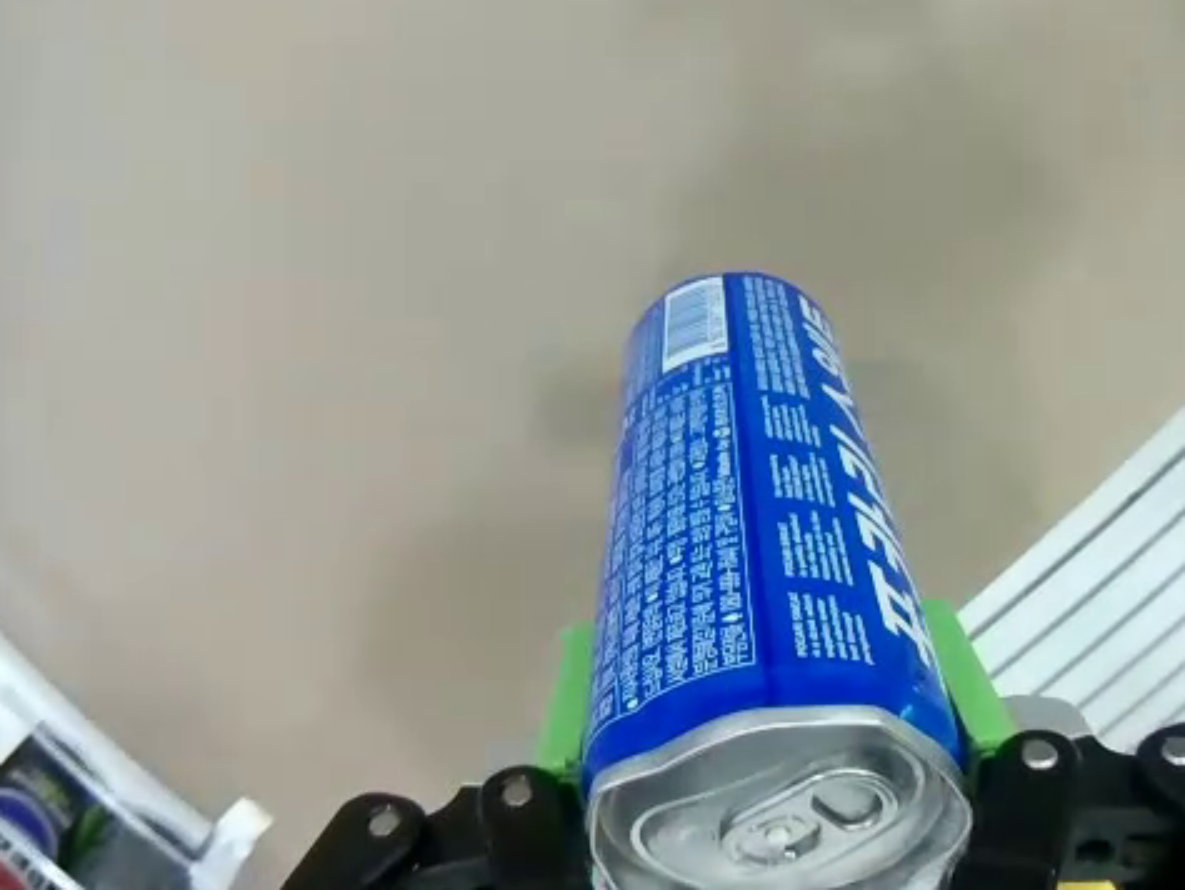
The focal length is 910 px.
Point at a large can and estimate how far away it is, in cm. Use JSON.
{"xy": [771, 758], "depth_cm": 9.7}
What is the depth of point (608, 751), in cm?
10.1
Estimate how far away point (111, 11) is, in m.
0.231
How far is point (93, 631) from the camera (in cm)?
29.7
